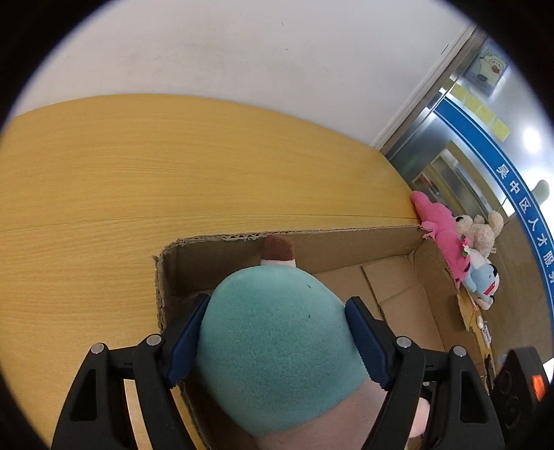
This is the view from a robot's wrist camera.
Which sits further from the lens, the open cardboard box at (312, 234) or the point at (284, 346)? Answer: the open cardboard box at (312, 234)
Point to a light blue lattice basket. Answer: not in this picture
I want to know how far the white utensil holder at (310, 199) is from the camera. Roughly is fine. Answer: not in frame
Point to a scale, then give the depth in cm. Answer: not found
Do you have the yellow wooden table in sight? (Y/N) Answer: Y
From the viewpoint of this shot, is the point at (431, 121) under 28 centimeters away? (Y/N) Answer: N
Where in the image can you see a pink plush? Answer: (440, 225)
